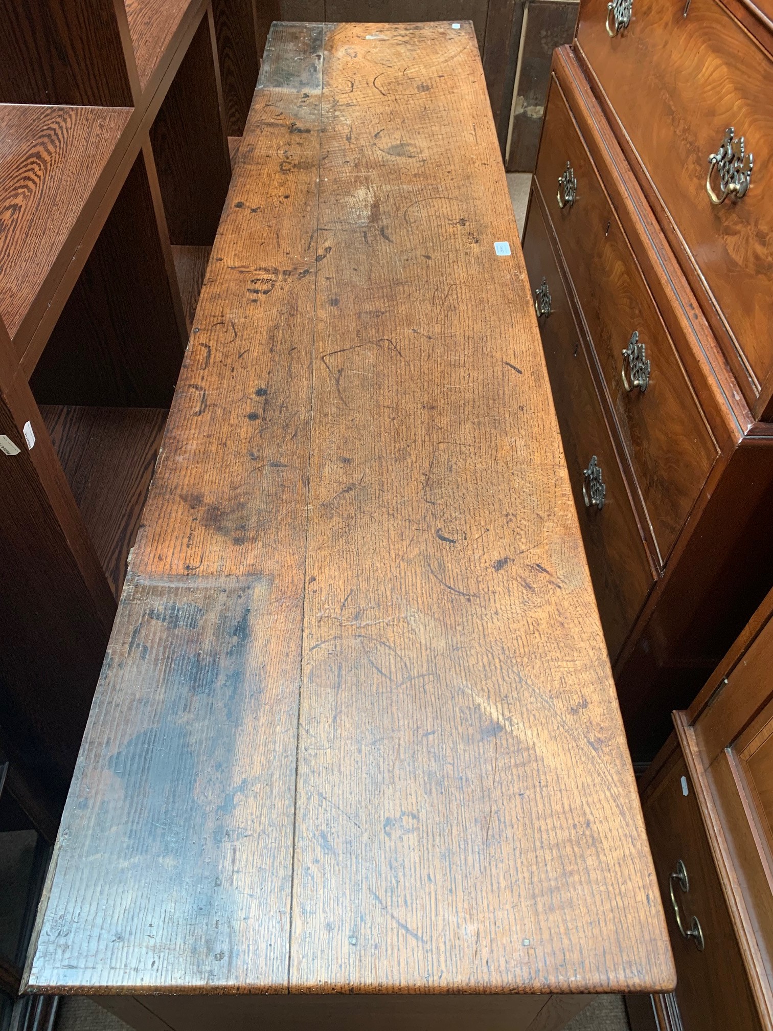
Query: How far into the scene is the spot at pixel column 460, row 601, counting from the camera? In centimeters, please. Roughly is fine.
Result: 95 centimeters
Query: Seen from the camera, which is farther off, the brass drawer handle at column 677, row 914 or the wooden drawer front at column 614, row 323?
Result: the wooden drawer front
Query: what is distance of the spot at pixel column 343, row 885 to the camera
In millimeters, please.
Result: 812 millimeters
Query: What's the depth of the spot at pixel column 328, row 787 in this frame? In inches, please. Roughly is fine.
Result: 33 inches
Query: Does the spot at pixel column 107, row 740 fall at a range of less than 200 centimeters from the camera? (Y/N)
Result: Y
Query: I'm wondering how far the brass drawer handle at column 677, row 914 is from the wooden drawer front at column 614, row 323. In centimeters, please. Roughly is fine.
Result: 74 centimeters
